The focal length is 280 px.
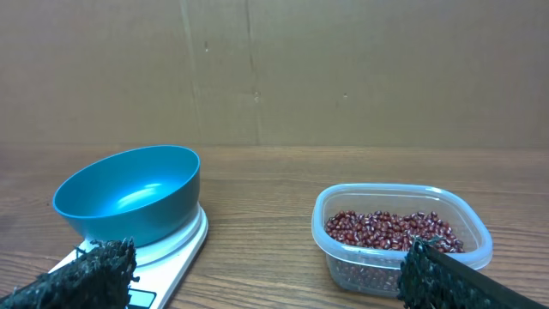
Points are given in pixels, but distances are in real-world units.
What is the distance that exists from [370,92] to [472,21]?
0.20 metres

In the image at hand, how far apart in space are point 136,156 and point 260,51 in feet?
1.05

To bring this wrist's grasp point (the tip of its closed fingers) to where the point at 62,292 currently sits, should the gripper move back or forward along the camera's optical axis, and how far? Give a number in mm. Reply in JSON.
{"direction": "back", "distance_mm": 32}

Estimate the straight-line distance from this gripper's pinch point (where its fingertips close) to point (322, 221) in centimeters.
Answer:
20.3

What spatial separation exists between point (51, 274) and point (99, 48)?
2.369 ft

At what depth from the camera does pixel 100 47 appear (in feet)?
2.09

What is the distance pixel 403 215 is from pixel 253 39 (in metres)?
0.43

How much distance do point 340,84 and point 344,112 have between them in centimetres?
6.1

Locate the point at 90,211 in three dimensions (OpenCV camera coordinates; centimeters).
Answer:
(-23.5, 7.6, 35.7)

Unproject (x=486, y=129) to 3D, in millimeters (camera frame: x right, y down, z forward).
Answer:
(428, -48, 549)

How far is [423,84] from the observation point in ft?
1.77

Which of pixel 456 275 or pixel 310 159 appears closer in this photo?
pixel 456 275

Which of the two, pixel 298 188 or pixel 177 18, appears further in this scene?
pixel 177 18

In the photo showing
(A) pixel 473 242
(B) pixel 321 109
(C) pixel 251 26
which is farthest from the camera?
(B) pixel 321 109

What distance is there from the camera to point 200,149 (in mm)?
667

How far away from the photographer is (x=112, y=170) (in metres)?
0.40

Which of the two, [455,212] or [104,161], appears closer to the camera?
[455,212]

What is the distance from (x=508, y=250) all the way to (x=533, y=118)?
1.156 feet

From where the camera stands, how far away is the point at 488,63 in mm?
503

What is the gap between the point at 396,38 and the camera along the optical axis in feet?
1.69

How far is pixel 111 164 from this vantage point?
1.299ft

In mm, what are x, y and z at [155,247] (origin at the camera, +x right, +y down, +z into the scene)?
(-132, 107, 315)

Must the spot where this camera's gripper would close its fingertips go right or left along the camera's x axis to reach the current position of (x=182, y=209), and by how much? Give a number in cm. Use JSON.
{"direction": "left", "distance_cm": 10.4}

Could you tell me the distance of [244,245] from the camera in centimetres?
36.3

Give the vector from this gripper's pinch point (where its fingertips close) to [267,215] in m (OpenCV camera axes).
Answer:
(-0.007, 0.058, 0.321)

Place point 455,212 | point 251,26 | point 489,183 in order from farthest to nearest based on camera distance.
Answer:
point 251,26 → point 489,183 → point 455,212

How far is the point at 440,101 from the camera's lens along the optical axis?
54.6 cm
